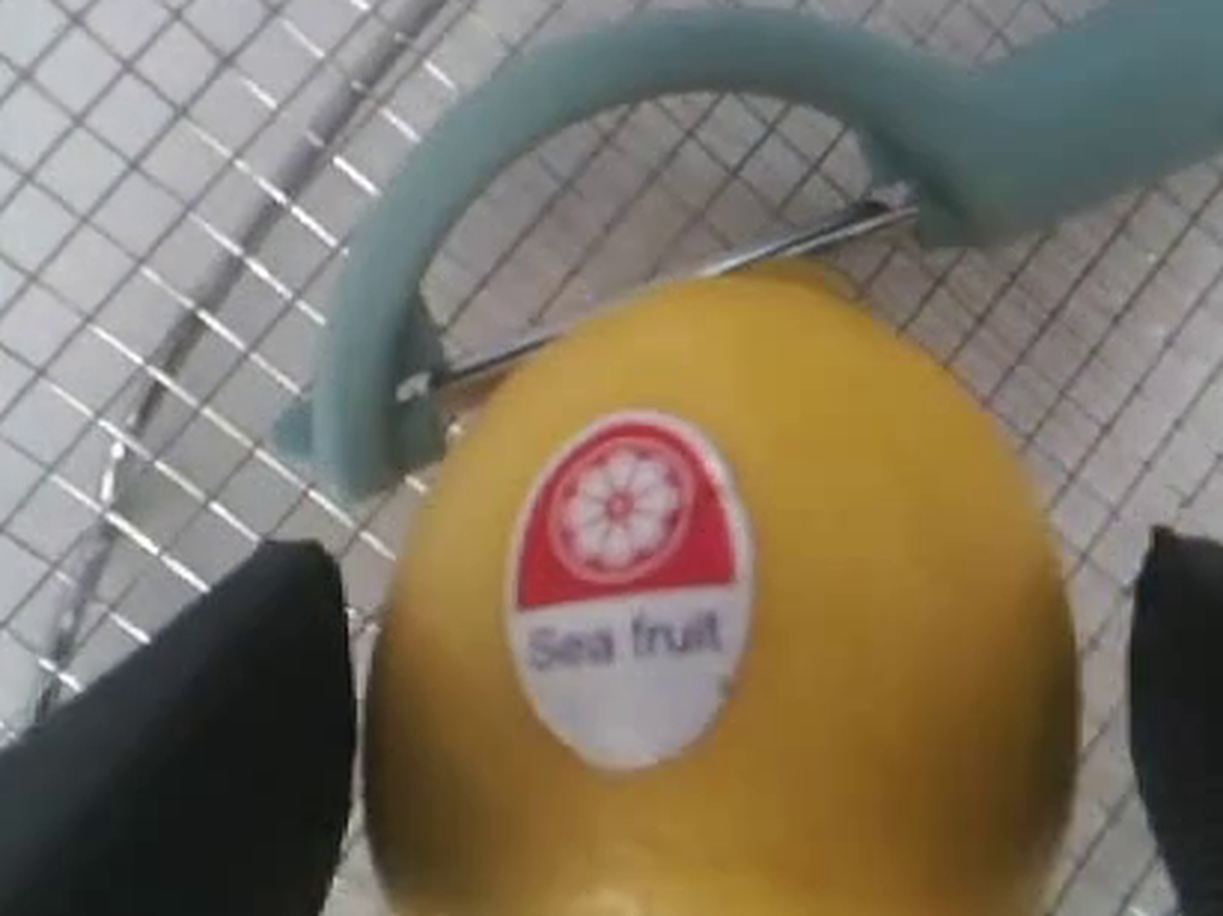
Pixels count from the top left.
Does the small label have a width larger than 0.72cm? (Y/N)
Y
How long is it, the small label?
2.5cm
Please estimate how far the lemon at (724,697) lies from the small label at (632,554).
1.2cm
